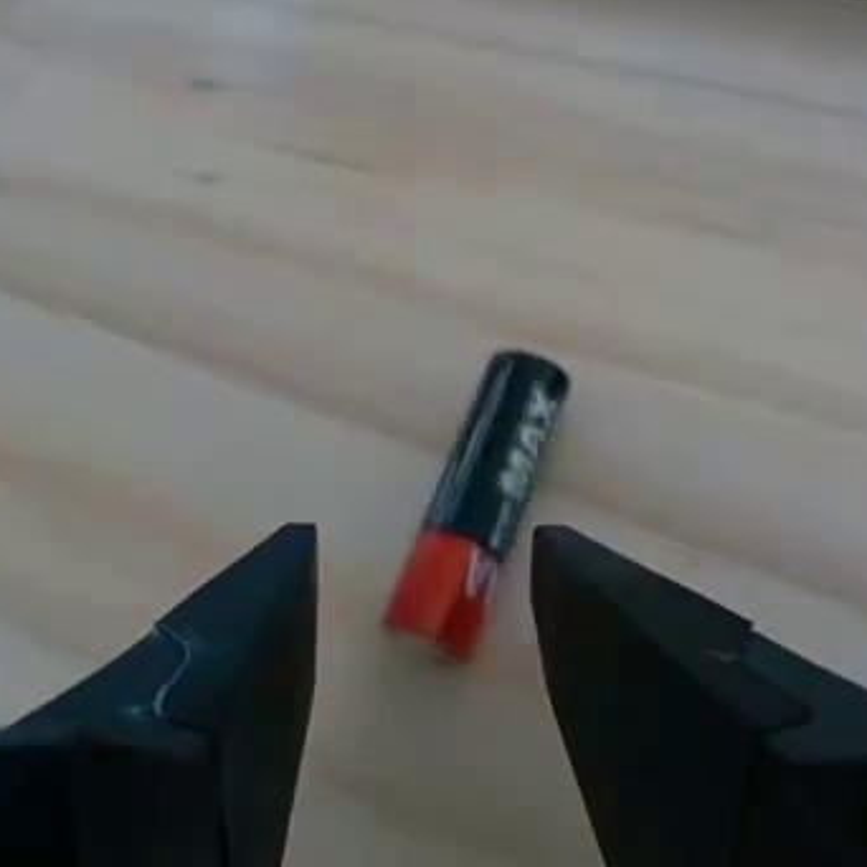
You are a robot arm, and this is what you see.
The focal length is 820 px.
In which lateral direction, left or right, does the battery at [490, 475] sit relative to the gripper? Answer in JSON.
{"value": "right"}

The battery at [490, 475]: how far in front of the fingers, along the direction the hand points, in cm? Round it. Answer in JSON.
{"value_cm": 2}

